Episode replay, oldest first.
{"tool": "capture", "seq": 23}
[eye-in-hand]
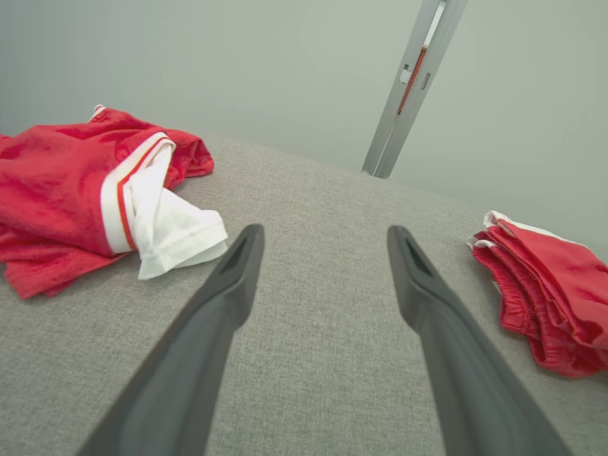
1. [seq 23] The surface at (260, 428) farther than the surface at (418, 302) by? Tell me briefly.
by 90 mm
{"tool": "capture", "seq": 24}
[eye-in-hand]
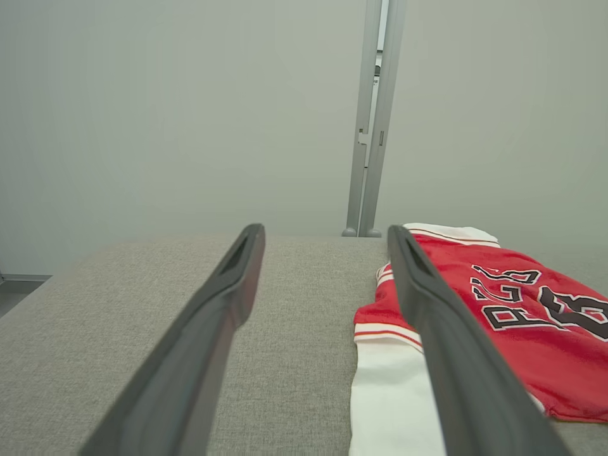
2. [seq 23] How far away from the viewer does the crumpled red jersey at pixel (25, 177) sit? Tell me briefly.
That's 195 mm.
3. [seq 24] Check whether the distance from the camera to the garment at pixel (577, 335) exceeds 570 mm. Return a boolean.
false
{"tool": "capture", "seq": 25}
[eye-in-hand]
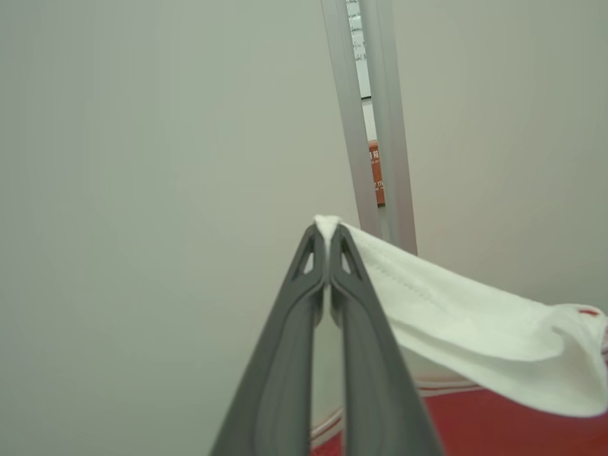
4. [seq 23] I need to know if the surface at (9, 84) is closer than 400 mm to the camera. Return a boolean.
false
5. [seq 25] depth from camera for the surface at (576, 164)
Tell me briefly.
Approximately 444 mm.
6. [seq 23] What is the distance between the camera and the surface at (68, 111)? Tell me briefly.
It's roughly 782 mm from the lens.
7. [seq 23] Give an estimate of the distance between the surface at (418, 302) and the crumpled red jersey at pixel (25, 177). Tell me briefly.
About 242 mm.
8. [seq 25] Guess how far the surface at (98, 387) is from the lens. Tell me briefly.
Somewhere near 475 mm.
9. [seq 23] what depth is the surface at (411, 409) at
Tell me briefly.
About 191 mm from the camera.
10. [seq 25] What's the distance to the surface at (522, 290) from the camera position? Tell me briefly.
About 500 mm from the camera.
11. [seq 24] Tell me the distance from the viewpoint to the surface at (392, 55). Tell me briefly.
Roughly 663 mm.
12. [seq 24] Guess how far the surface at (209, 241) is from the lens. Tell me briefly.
Depth: 485 mm.
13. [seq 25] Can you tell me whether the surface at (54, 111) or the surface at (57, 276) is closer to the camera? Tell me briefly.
The surface at (54, 111) is closer.
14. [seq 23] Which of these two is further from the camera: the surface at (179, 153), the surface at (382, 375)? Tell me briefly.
The surface at (179, 153) is further.
